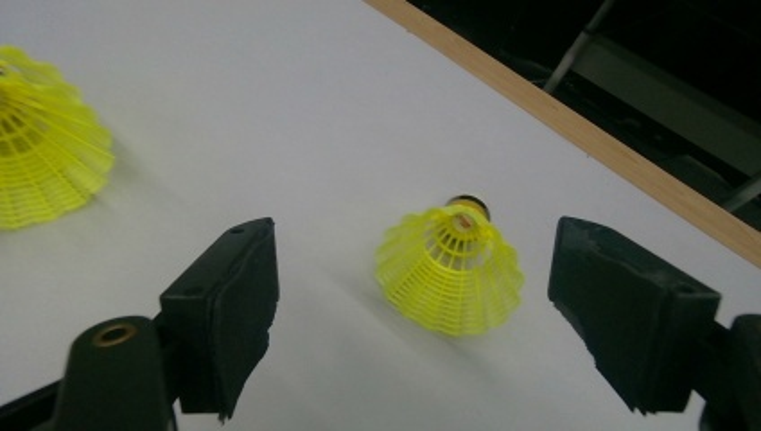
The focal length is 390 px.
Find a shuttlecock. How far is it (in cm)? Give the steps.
Pixel: (56, 157)
Edge pixels: (56, 69), (56, 216)
Apparent size = 216 - 69 = 147 px
True size ≈ 6.4 cm
Depth = focal length × true size / apparent size = 390 × 6.4 / 147 = 17.0 cm
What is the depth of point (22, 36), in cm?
23.5
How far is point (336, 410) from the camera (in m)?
0.157
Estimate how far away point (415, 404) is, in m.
0.167
